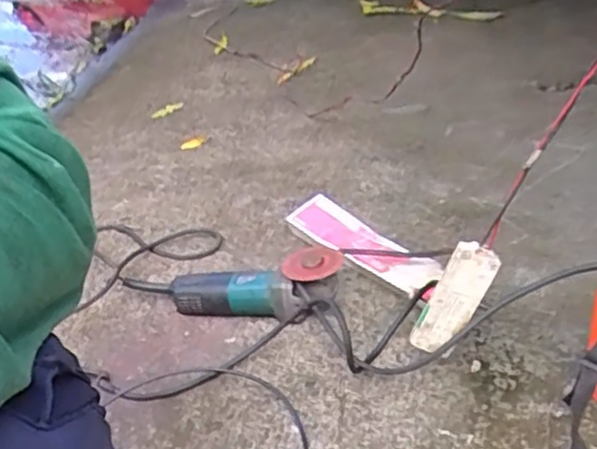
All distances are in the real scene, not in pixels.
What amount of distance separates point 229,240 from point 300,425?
1.561 feet

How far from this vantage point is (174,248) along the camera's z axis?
4.079ft

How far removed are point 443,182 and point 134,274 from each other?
60.2 cm

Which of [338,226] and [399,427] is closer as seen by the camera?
[399,427]

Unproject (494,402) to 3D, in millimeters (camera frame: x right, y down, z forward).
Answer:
(234, 214, 834)

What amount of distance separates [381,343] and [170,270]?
42.3 cm

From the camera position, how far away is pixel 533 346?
3.019 ft

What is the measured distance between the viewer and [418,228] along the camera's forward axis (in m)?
1.202

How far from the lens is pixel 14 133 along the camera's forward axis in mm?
258

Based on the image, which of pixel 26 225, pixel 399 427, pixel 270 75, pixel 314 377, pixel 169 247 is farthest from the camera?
pixel 270 75

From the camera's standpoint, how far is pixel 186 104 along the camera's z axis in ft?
6.353

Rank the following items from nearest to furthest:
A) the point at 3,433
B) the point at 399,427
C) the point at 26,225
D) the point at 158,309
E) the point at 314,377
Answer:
the point at 3,433 → the point at 26,225 → the point at 399,427 → the point at 314,377 → the point at 158,309

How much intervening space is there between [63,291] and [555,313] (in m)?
0.831

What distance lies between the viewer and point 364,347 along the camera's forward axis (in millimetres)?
941

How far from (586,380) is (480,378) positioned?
0.530 feet

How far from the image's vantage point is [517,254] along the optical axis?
1099 mm

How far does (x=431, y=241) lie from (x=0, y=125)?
38.53 inches

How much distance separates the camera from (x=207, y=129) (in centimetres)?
170.2

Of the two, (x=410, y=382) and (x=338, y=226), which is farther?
(x=338, y=226)

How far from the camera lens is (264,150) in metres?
1.579

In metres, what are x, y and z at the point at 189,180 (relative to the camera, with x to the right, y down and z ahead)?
(-0.231, -0.094, 1.463)

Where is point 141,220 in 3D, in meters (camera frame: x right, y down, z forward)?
(-0.307, -0.007, 1.335)

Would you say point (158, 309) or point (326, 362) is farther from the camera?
point (158, 309)
